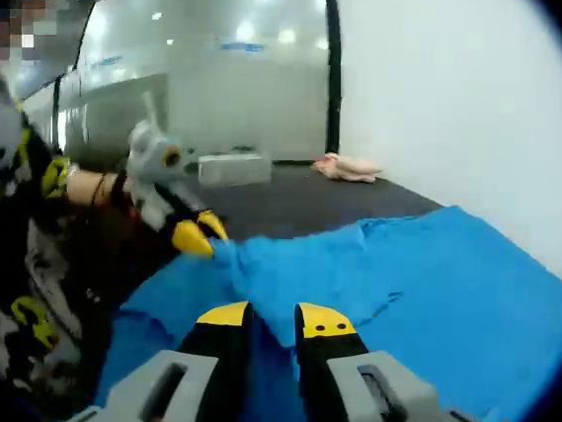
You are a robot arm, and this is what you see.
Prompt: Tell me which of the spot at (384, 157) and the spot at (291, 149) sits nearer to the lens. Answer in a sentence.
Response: The spot at (384, 157) is in front.

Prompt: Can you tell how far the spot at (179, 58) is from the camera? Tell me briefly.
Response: Estimated at 625 millimeters.

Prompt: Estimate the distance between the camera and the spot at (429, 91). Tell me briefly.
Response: 421 millimeters.

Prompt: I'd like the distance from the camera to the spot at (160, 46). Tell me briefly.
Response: Maybe 568 millimeters.

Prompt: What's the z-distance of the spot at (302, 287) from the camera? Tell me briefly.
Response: Estimated at 184 millimeters.

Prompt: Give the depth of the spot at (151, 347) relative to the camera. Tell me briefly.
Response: About 105 millimeters from the camera.

